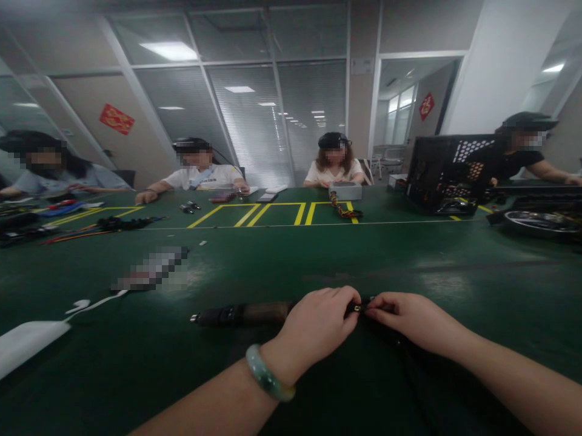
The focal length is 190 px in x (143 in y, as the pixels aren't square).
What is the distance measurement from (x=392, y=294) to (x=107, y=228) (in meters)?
0.97

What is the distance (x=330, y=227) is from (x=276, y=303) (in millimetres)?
362

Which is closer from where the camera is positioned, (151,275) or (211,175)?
(151,275)

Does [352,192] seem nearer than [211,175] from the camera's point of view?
Yes

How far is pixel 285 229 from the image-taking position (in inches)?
25.94

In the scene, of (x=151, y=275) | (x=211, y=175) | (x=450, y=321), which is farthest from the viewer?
(x=211, y=175)

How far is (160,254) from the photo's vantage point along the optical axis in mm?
551

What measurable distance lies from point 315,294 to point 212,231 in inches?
21.22

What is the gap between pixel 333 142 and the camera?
1158 millimetres

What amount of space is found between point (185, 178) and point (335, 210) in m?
1.17

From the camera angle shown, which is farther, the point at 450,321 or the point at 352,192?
the point at 352,192

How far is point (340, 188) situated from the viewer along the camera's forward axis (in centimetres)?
86.2

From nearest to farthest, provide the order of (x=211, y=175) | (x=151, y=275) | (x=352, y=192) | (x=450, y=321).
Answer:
(x=450, y=321), (x=151, y=275), (x=352, y=192), (x=211, y=175)

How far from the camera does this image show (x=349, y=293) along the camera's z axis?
27.6cm

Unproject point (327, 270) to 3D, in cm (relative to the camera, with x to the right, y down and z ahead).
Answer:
(8.7, 16.1, 42.9)

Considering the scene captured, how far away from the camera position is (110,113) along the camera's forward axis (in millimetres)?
2896

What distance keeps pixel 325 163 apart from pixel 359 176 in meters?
0.27

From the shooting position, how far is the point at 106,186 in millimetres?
1741

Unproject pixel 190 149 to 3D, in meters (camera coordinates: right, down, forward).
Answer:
(-0.595, -0.565, 1.280)

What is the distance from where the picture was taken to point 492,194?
686 millimetres

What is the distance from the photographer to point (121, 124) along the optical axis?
3144 mm

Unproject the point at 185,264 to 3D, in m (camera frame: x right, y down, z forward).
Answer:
(-0.256, 0.155, 0.532)

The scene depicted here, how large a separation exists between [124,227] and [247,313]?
74.3 cm
